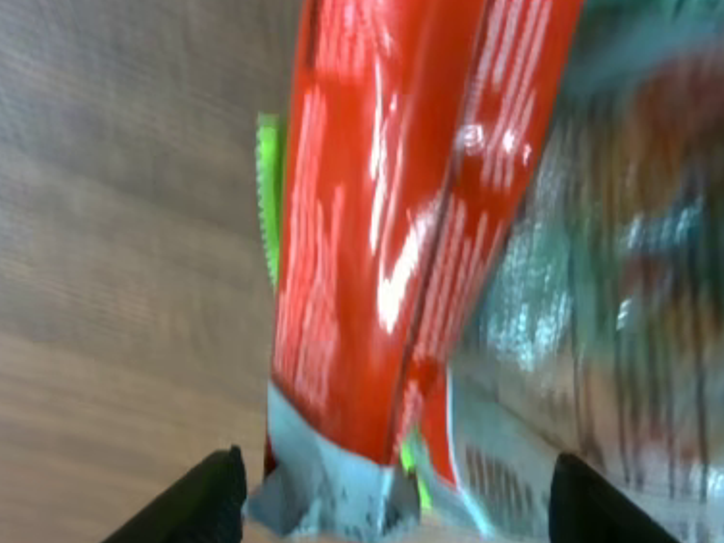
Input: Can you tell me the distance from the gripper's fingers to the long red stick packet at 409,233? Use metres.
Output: 0.041 metres
